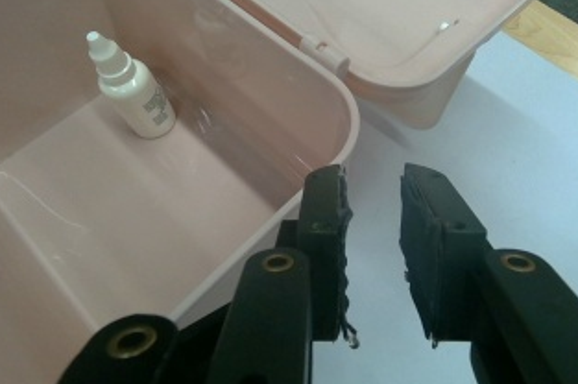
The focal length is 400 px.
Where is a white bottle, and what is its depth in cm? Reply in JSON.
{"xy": [128, 85], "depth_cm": 23.7}
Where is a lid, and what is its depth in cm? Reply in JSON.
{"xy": [403, 10], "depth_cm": 21.7}
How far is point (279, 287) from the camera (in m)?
0.065
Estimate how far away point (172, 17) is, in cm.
22.6
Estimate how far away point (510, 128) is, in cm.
29.2
